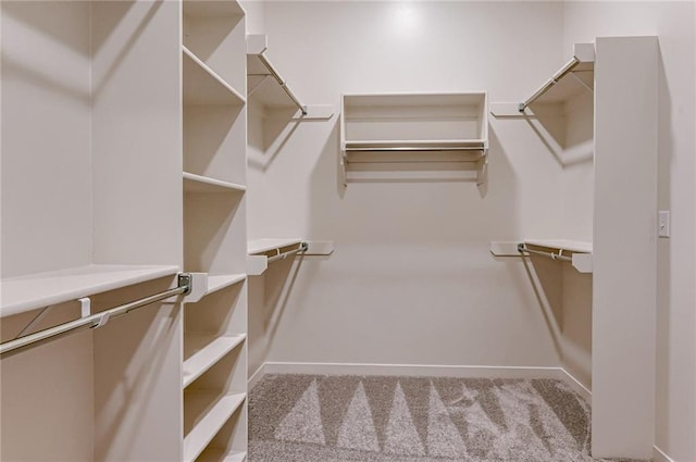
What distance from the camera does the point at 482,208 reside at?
2857 mm

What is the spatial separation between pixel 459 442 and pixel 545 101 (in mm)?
2182

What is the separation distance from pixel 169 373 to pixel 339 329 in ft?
5.81

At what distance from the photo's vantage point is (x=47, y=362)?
110cm

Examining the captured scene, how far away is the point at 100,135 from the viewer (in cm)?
128

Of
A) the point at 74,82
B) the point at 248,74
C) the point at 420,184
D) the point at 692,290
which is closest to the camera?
the point at 74,82

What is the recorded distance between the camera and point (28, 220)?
1.05 metres

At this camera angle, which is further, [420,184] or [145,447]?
[420,184]

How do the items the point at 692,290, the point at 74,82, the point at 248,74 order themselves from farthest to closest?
the point at 248,74
the point at 692,290
the point at 74,82

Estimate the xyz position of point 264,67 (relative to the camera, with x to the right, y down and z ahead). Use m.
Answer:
(-0.42, -0.83, 2.12)

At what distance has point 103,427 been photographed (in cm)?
125

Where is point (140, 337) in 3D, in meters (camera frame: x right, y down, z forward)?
(-0.62, 0.32, 1.25)

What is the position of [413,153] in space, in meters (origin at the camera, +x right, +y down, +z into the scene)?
(0.45, -0.53, 2.86)

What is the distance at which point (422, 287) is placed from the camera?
2902 mm

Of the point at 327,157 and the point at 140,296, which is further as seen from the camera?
the point at 327,157

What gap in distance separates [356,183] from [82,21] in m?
1.90

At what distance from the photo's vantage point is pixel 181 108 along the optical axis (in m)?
1.28

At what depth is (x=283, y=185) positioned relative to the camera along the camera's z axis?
294 centimetres

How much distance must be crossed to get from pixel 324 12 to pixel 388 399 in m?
2.60

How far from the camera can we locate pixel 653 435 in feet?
6.07

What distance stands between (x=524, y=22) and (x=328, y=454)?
2.92m

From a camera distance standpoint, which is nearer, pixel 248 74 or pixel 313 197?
pixel 248 74

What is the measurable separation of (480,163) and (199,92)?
1867 mm
